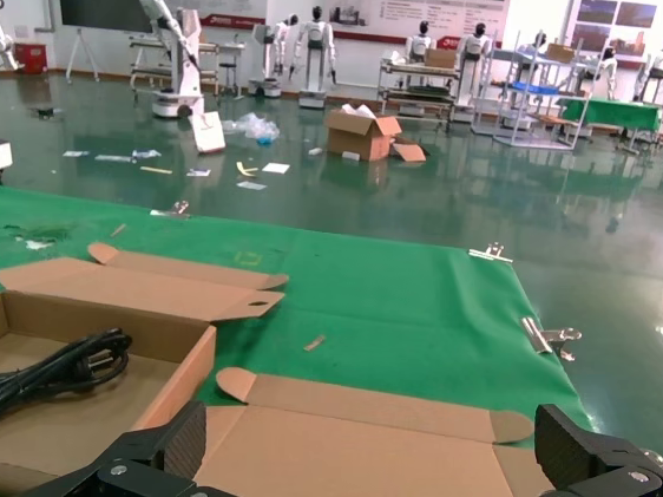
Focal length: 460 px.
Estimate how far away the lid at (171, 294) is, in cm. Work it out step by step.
Physical size ≈ 32.0 cm
Edge pixels: (7, 269), (267, 310)
Apparent size = √((267 − 7)² + (310 − 269)²) = 263 px
Distance = focal length × physical size / apparent size = 460 × 32.0 / 263 = 56.0 cm
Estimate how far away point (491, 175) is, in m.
4.519
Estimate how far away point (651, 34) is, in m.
6.355
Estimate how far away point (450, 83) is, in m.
6.853
